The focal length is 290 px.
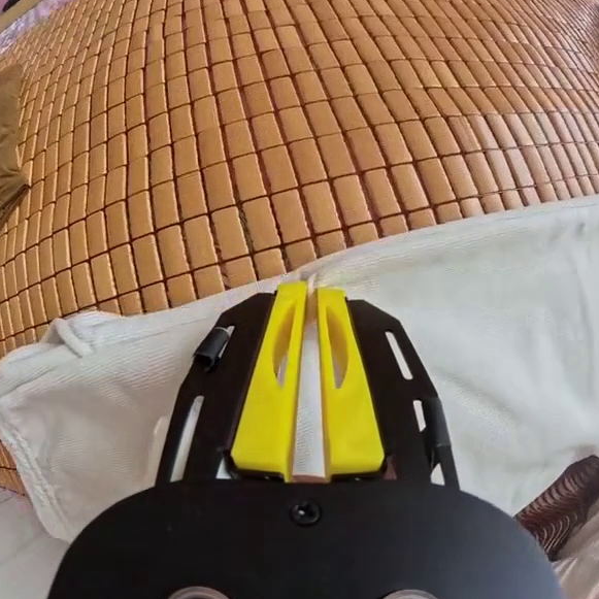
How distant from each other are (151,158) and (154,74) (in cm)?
10.5

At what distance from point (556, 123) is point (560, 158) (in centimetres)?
4.8

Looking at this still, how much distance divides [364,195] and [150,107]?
21.2 cm

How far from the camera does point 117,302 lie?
204mm

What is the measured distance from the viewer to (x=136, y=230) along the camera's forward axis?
0.204 m

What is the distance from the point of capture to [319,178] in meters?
0.198

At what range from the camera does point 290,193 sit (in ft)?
0.650

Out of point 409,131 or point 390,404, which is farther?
point 409,131

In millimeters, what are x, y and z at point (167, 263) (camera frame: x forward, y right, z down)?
(202, -98, -26)

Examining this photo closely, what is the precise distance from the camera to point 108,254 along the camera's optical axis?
0.678ft

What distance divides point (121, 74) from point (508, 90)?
0.408 m

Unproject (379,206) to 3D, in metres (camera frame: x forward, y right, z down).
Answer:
(0.195, 0.057, -0.066)

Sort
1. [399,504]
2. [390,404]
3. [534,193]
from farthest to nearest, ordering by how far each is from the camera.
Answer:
[534,193] > [390,404] > [399,504]

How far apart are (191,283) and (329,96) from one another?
0.188m

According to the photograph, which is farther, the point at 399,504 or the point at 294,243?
the point at 294,243

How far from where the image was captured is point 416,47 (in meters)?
0.205

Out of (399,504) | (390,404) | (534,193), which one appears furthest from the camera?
(534,193)

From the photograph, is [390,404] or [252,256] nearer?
[390,404]

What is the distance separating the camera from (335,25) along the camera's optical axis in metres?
0.209

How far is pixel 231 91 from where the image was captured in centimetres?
20.9

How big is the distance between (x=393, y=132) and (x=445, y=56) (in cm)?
13.4

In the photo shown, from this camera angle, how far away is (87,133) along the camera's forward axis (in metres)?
0.216

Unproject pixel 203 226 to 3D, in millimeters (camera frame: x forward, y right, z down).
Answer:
(200, -70, -52)
